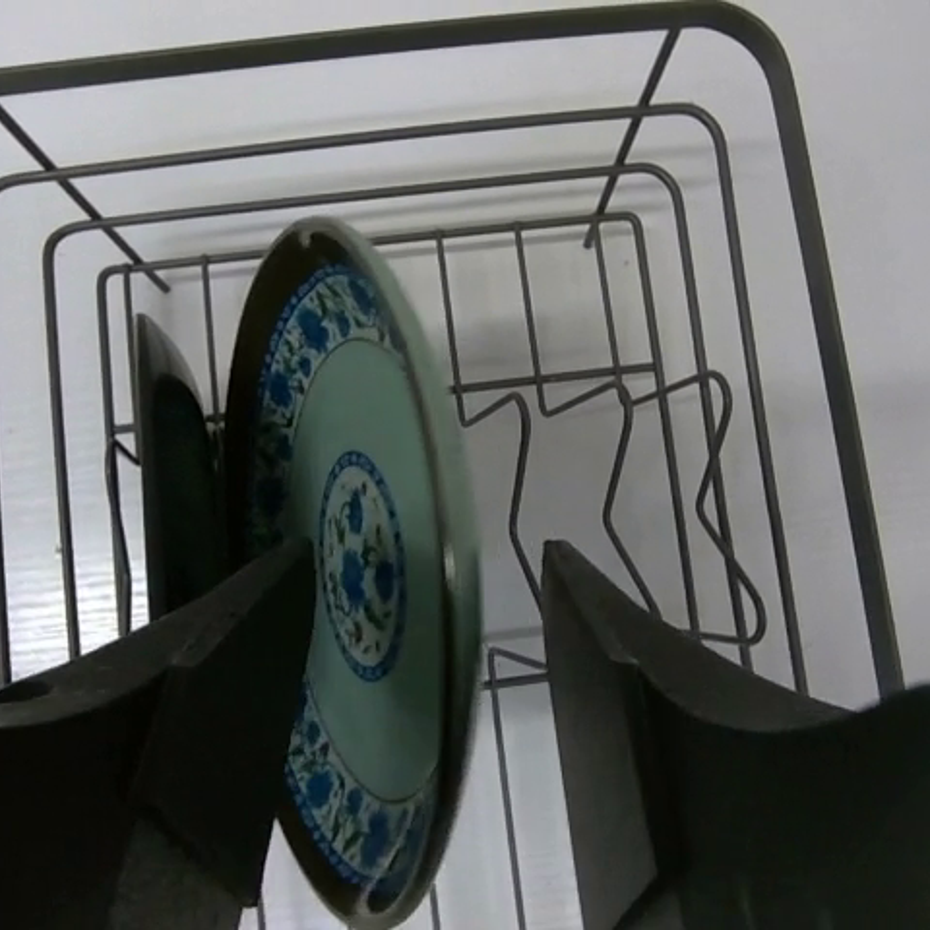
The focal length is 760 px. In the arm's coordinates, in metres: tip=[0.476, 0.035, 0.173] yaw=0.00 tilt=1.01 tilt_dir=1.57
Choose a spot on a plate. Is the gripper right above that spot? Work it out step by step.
Plate: at (186, 522)
Spot straight below the gripper: (443, 562)
Offset right in the image: about -0.058 m
Offset up in the image: about 0.008 m
Image right, in the arm's axes = (cos(yaw), sin(yaw)) = (cos(0.00), sin(0.00)) = (1.000, 0.000)
Image up, in the arm's axes = (-sin(yaw), cos(yaw)) = (0.000, 1.000)
Move = offset right * image right + offset up * image up = -0.058 * (1.000, 0.000) + 0.008 * (0.000, 1.000) = (-0.058, 0.008) m
Target = tip + move = (0.476, 0.035) + (-0.058, 0.008) = (0.418, 0.043) m
Distance to move = sqrt((-0.058)^2 + 0.008^2) = 0.059 m
Lined up (within 0.02 m)? 0.059 >= 0.02, so no
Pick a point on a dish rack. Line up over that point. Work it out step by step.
Dish rack: at (646, 388)
Spot straight below the gripper: (443, 562)
Offset right in the image: about 0.082 m
Offset up in the image: about 0.070 m
Image right, in the arm's axes = (cos(yaw), sin(yaw)) = (cos(0.00), sin(0.00)) = (1.000, 0.000)
Image up, in the arm's axes = (-sin(yaw), cos(yaw)) = (0.000, 1.000)
Move = offset right * image right + offset up * image up = 0.082 * (1.000, 0.000) + 0.070 * (0.000, 1.000) = (0.082, 0.070) m
Target = tip + move = (0.476, 0.035) + (0.082, 0.070) = (0.558, 0.105) m
Distance to move = sqrt(0.082^2 + 0.070^2) = 0.108 m
Lined up before the move (within 0.02 m)? 0.108 >= 0.02, so no
